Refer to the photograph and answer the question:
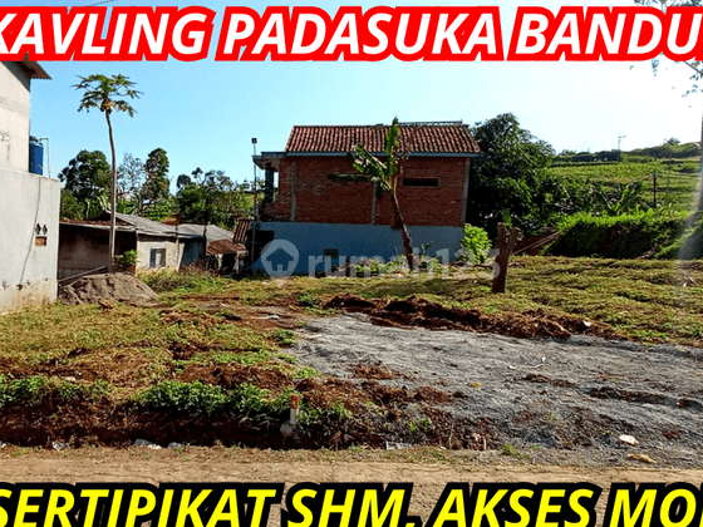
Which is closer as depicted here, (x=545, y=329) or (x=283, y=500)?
(x=283, y=500)

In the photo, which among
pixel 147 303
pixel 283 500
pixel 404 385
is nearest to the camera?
pixel 283 500

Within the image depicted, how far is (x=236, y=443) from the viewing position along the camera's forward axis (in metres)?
4.45

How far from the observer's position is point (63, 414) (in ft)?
15.7

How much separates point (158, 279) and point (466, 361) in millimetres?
14157

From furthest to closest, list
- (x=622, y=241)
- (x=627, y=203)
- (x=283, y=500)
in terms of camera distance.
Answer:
(x=627, y=203) > (x=622, y=241) > (x=283, y=500)

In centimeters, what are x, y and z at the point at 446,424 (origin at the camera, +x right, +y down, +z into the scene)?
(92, 155, 451)

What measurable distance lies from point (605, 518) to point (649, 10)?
7322 millimetres

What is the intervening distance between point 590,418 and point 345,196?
55.4 feet

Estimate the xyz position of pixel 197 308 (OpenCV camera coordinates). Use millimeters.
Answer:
(-3242, 944, 10277)

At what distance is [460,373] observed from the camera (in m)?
5.86

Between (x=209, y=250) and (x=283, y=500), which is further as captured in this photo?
(x=209, y=250)

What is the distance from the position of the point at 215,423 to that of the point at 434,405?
2166mm

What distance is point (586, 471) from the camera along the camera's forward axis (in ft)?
12.3

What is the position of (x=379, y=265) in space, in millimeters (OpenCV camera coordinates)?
(1083, 68, 17748)

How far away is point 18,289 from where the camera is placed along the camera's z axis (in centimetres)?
1000

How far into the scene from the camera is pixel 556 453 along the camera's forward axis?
4.05 metres

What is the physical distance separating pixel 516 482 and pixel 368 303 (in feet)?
24.2

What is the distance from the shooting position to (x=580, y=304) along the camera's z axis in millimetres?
9611

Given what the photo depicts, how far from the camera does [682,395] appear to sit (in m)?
5.06

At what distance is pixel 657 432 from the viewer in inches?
170

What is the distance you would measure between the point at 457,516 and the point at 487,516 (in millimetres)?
198

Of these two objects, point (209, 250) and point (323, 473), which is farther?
point (209, 250)
